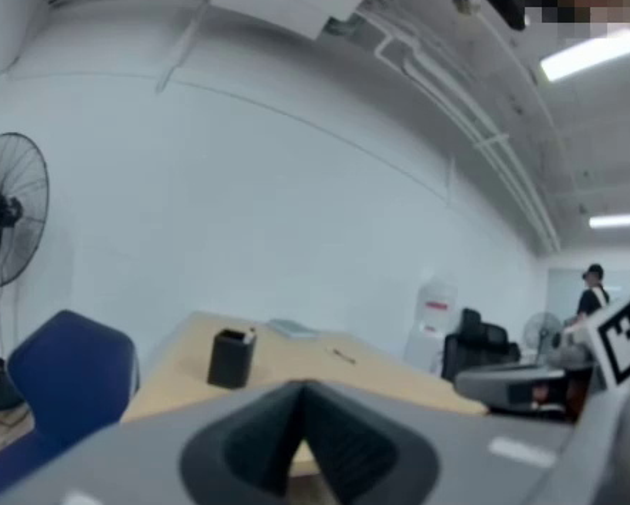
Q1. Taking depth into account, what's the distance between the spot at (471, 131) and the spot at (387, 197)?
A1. 1.16 m.

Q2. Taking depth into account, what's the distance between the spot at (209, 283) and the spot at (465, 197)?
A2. 2.58 m.

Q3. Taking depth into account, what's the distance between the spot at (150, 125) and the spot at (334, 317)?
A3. 1.63 m.

